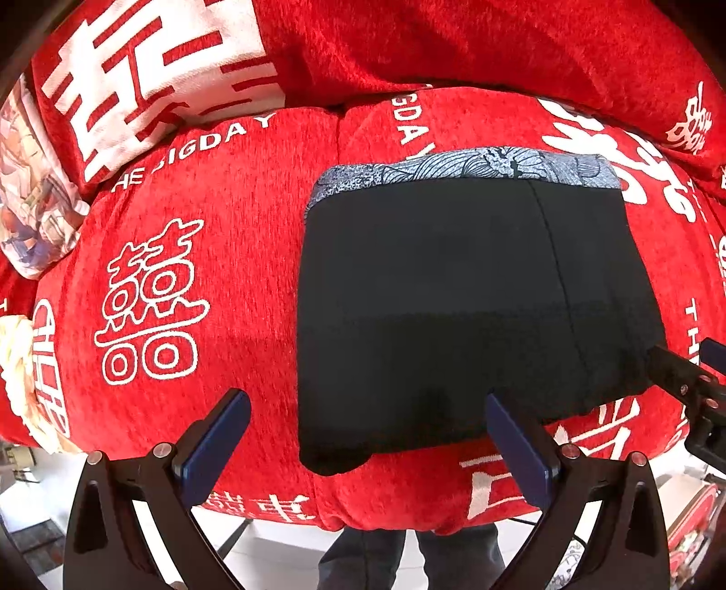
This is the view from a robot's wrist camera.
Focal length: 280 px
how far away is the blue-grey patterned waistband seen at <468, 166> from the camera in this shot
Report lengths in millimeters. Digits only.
163
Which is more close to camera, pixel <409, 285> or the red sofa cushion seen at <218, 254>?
pixel <409, 285>
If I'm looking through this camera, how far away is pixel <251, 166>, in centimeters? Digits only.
26.8
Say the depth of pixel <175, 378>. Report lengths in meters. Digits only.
0.220
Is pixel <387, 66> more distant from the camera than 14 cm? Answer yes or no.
yes
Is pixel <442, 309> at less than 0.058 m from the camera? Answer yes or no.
no
